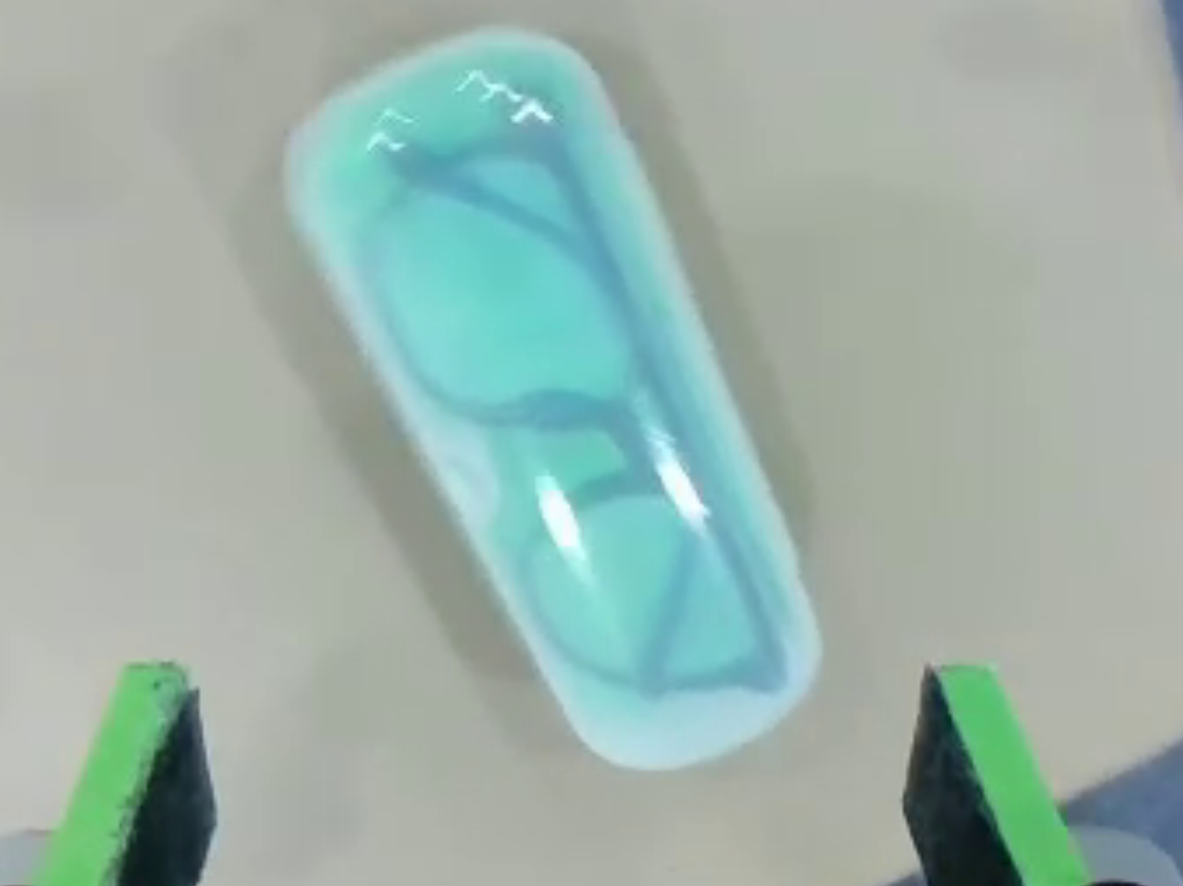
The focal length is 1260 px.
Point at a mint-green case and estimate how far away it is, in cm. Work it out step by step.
Location: (547, 428)
Edge pixels: (430, 474), (704, 332)
Apparent size = √((704 - 430)² + (474 - 332)²) = 309 px
True size ≈ 6.2 cm
Depth = focal length × true size / apparent size = 1260 × 6.2 / 309 = 25.3 cm
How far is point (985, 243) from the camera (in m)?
0.28
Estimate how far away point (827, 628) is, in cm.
30.6
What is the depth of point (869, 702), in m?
0.32
